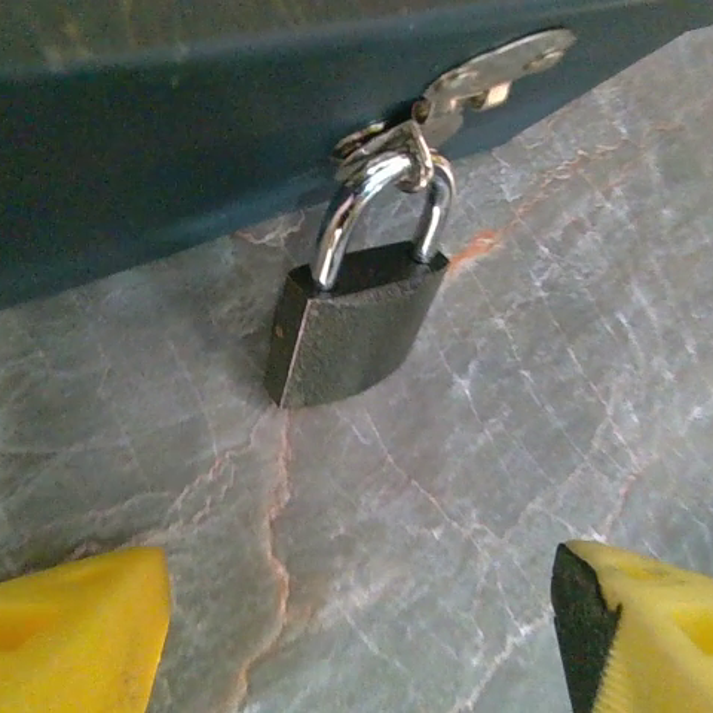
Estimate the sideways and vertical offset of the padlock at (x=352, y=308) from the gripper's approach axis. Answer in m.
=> The gripper should go 0.001 meters to the left and 0.038 meters up.
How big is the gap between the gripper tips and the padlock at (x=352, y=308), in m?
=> The gap is 0.043 meters.
